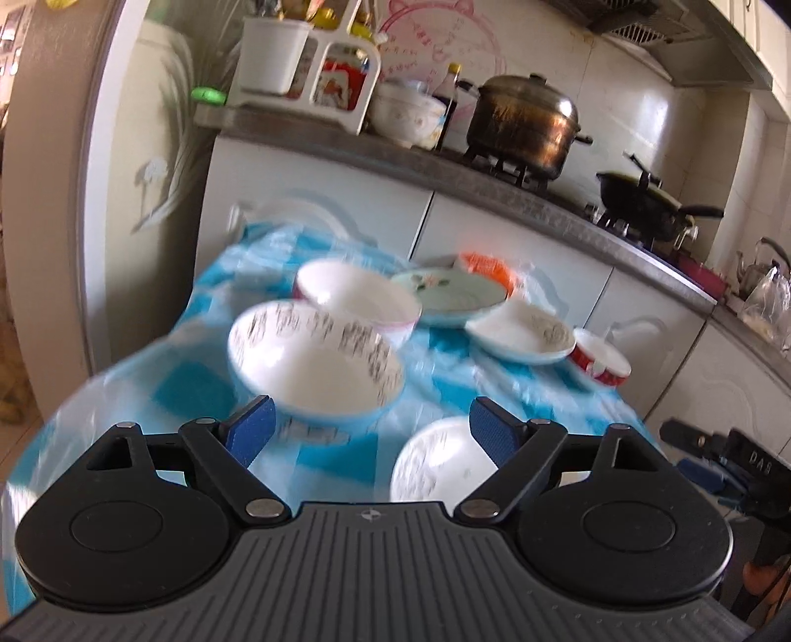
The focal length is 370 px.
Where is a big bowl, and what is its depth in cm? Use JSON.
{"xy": [402, 114], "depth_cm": 53.0}
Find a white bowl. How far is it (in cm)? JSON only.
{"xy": [328, 369], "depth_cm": 26.5}
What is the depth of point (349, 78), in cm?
48.9
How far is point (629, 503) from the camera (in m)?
0.055
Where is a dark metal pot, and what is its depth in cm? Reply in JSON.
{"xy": [525, 123], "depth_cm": 61.5}
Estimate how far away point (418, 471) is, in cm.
21.4
